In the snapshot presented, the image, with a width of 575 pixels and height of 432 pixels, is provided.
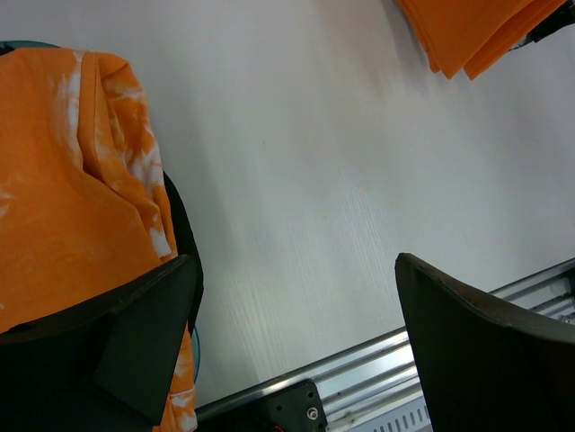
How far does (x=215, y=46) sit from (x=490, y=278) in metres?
0.48

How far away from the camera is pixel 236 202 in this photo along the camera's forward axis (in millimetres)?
417

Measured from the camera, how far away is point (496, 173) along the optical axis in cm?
49.7

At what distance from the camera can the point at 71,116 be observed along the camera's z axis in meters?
0.24

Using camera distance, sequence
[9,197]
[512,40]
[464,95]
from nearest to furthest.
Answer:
[9,197] → [512,40] → [464,95]

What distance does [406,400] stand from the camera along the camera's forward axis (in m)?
0.45

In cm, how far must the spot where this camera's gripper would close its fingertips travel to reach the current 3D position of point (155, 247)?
17.4

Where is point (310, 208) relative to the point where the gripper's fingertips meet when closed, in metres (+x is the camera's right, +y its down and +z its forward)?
(0.022, -0.029, 0.287)

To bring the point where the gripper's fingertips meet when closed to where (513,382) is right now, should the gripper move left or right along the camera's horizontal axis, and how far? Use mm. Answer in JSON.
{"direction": "right", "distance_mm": 43}

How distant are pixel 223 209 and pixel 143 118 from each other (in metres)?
0.15

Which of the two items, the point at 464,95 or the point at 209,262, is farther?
the point at 464,95

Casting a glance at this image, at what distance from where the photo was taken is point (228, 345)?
0.41 metres

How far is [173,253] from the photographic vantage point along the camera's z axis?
0.29 meters

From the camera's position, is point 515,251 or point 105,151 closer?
point 105,151

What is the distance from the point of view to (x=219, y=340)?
1.340 feet

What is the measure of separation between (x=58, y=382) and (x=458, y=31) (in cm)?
43.3

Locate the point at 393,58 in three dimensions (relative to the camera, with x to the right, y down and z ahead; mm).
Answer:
(135, -212, 467)

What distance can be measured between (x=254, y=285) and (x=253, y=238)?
2.23 inches

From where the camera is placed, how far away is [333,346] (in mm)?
437

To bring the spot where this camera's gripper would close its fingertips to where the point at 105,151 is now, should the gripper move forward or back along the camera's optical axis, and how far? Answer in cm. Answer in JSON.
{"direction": "forward", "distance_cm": 11.0}

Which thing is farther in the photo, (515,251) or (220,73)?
(515,251)

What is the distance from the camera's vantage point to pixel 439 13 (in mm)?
381

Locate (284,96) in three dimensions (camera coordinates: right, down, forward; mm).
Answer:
(-10, -148, 434)

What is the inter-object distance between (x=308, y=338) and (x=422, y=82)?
371 mm

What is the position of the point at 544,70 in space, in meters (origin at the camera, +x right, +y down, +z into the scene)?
(0.379, -0.219, 0.521)

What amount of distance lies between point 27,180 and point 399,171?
1.304ft

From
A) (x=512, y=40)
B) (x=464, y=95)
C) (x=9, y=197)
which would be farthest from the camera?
(x=464, y=95)
